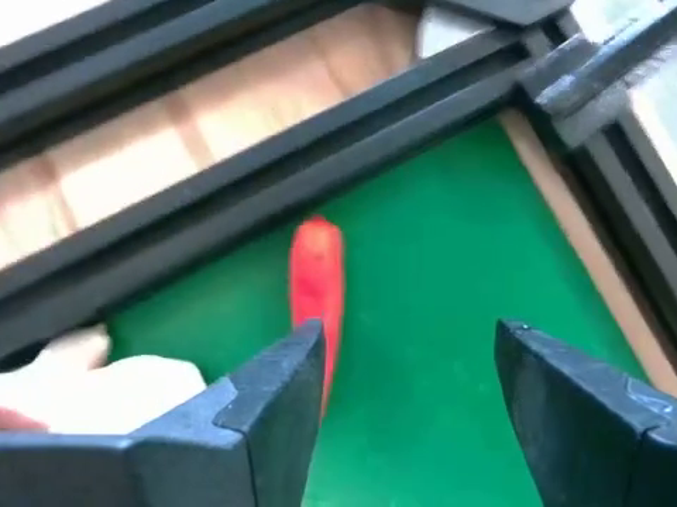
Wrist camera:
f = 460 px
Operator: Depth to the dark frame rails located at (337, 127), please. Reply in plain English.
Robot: About 129 millimeters.
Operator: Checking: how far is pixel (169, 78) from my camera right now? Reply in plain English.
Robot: 144 millimeters, roughly.
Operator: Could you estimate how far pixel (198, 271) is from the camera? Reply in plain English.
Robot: Pixel (198, 271) sits about 139 millimeters away.
